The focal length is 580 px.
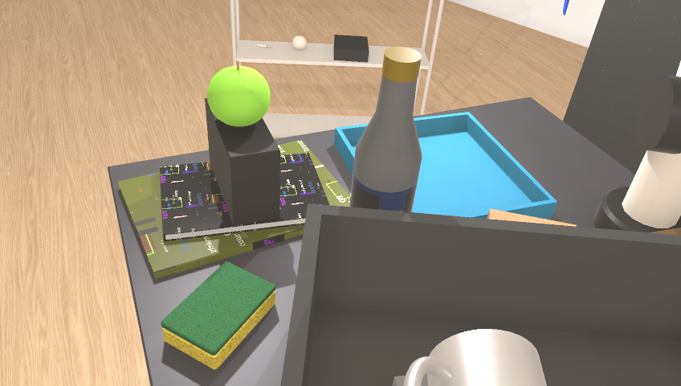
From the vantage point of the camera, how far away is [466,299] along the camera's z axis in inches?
20.63

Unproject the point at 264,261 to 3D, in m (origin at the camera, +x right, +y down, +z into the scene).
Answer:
(-0.078, 0.070, 0.593)

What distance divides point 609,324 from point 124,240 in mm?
483

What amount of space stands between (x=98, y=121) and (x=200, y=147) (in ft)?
1.49

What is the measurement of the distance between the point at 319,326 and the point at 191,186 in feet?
0.76

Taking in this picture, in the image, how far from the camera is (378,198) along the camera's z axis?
514mm

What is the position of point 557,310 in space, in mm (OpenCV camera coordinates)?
(197, 106, 526)

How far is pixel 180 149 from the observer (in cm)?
221.1

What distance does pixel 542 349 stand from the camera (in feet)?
1.72

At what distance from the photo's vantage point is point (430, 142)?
0.79m

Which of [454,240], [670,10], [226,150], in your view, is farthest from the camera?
[670,10]

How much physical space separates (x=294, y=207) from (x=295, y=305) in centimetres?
25.0

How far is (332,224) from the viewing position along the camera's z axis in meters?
0.48

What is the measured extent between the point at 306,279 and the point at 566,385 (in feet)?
0.84

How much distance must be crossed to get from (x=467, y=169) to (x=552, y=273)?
0.878 ft

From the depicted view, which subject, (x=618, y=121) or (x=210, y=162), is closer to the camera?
(x=210, y=162)

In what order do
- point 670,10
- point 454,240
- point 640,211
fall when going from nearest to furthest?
point 454,240 < point 640,211 < point 670,10

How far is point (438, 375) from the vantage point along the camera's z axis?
0.36m

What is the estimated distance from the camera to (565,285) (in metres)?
0.51

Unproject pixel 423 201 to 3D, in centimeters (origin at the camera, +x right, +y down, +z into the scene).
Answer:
(9.8, 1.0, 68.6)

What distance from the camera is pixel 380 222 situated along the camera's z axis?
47.4 centimetres
